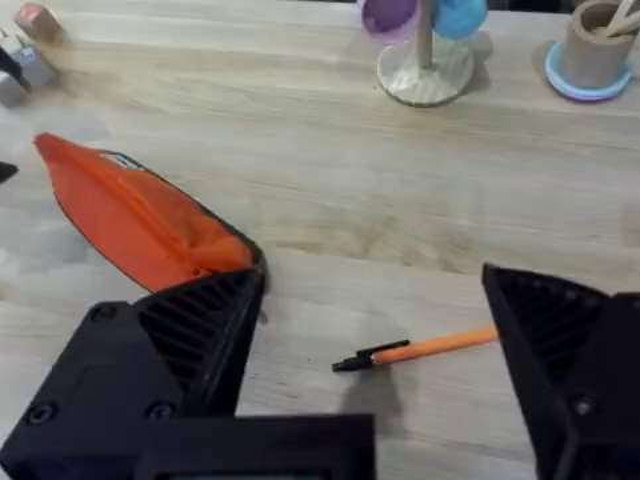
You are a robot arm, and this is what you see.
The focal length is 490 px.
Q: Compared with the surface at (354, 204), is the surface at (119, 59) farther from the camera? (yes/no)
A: yes
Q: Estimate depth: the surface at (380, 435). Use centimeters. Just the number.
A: 36.7
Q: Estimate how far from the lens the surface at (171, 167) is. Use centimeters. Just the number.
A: 51.0
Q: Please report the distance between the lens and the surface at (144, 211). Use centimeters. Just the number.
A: 38.2
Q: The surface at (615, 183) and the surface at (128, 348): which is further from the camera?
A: surface at (615, 183)
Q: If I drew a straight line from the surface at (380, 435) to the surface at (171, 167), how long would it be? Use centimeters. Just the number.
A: 32.8
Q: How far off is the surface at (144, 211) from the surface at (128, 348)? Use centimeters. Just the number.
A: 26.8
